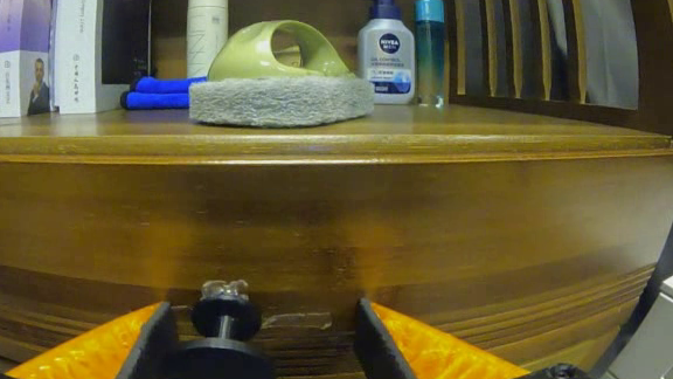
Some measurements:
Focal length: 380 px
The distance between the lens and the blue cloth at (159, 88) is 11.3 inches.
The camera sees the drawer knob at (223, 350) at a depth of 4.4 inches.
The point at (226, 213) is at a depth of 5.2 inches.
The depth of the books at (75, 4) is 8.7 inches.
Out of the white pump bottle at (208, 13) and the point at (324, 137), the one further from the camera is the white pump bottle at (208, 13).
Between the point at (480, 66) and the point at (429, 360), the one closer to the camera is the point at (429, 360).
